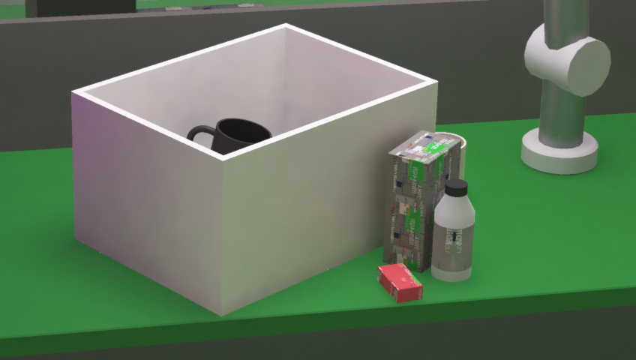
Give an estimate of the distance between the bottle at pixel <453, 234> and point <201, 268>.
approximately 1.1 ft
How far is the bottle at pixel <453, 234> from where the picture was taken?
approximately 8.7 ft
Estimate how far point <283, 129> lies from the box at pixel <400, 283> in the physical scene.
approximately 1.5 ft
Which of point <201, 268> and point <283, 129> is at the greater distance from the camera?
point <283, 129>
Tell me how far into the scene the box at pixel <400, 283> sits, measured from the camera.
approximately 8.6 ft
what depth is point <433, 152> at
approximately 8.7 ft
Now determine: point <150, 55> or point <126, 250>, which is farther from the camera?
point <150, 55>
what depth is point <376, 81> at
approximately 9.2 ft
